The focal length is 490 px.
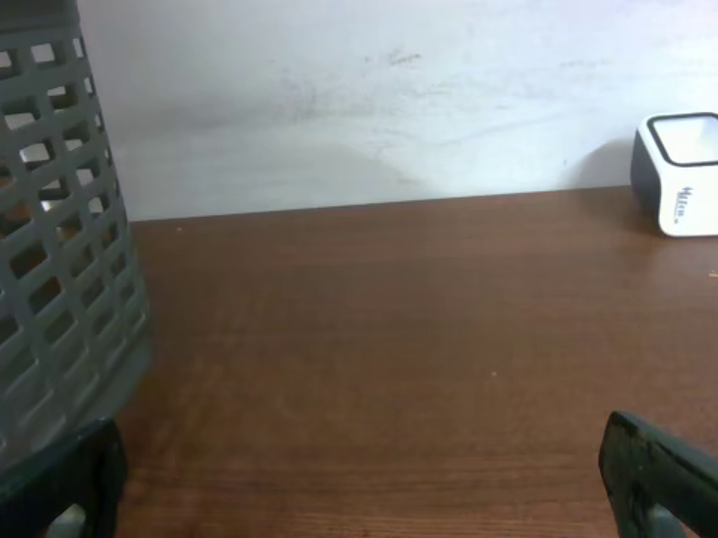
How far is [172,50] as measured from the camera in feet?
1.887

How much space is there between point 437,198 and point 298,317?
0.928ft

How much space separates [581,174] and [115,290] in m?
0.523

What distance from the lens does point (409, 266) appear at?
19.23 inches

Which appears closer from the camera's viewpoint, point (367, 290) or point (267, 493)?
point (267, 493)

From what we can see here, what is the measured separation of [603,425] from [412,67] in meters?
0.426

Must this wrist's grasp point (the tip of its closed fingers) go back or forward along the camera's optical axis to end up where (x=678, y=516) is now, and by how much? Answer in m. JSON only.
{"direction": "back", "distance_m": 0.023}

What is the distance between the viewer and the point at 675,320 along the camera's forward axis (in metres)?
0.363

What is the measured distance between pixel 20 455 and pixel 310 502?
0.159 m

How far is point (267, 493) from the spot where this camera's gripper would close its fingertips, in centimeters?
21.8

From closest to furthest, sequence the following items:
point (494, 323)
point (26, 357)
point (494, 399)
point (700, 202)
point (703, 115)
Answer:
point (26, 357)
point (494, 399)
point (494, 323)
point (700, 202)
point (703, 115)

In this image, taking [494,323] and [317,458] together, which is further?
[494,323]

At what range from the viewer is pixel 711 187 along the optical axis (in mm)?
437

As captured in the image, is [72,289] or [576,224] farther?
[576,224]

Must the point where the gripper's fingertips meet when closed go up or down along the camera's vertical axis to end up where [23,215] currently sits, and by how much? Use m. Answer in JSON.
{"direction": "up", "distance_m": 0.062}

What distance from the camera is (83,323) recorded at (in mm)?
303

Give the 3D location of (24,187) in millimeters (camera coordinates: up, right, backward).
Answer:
(42, -171, -249)

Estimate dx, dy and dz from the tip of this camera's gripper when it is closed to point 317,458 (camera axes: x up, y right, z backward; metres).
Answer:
(-0.083, -0.026, -0.205)

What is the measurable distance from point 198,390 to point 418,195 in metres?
0.379

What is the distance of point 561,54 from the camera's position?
1.719 ft

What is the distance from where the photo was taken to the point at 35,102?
0.256 meters

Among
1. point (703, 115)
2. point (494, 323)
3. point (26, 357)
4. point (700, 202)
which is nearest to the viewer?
point (26, 357)

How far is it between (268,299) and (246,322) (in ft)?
0.122

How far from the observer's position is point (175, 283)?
52.1 centimetres

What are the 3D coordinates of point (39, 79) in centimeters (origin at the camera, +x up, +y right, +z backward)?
(10.0, -16.9, -25.8)

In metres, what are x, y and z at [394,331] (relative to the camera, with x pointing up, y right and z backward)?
(-0.051, 0.029, -0.401)

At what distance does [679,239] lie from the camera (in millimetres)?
461
